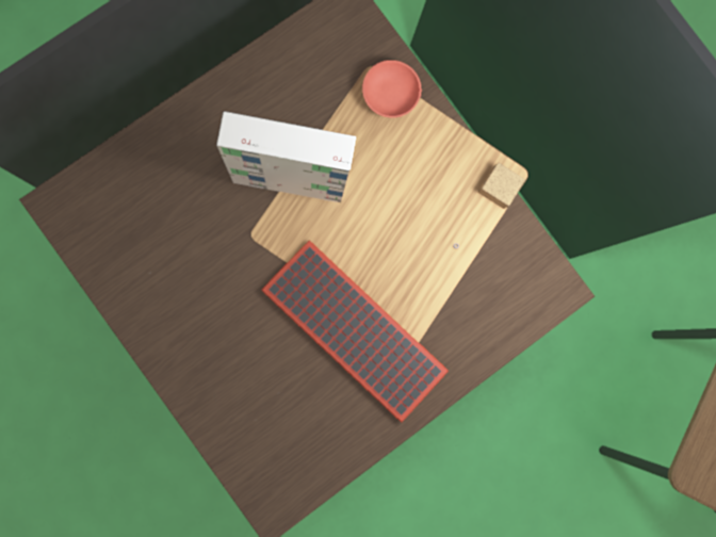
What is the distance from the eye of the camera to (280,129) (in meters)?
1.178

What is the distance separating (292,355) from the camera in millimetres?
1424

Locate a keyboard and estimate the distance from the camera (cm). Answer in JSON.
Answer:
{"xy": [355, 330], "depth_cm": 142.1}

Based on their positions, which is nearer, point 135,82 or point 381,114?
point 381,114

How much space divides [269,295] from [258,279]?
0.133 feet

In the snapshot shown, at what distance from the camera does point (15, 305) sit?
2.176m

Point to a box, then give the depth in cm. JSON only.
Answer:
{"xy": [286, 157], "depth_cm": 117.4}

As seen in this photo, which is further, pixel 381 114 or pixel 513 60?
pixel 513 60

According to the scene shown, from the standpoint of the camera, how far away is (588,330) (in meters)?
2.287

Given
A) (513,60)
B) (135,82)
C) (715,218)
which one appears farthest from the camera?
(715,218)

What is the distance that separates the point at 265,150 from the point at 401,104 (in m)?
0.404

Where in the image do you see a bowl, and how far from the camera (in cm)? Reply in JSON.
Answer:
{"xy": [391, 88], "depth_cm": 148.1}

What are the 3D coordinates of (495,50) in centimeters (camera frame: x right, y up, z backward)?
(33.5, 52.9, -185.8)

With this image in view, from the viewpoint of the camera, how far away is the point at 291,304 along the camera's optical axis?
1.414 meters

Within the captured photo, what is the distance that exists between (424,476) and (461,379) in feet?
2.835

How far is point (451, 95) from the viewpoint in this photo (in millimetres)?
2295

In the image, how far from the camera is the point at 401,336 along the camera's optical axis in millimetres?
1423

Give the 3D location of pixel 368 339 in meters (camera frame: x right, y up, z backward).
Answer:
(0.019, -0.132, -1.418)

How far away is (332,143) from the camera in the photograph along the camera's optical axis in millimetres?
1181

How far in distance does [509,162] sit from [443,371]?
42.5 centimetres
